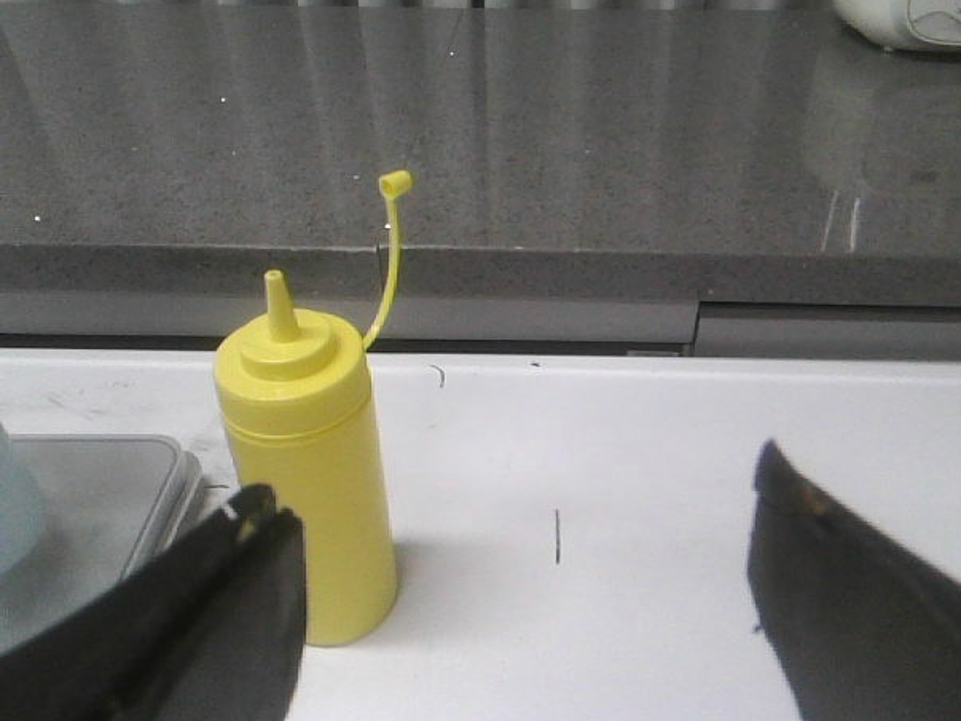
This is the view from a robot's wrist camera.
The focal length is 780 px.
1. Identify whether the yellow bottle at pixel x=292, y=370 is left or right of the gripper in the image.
left
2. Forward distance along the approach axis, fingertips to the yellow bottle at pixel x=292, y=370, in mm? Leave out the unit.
179
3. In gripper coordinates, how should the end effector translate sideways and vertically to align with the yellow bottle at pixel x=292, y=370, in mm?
left: 86, down: 54
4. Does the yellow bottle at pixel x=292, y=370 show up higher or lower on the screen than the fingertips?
higher
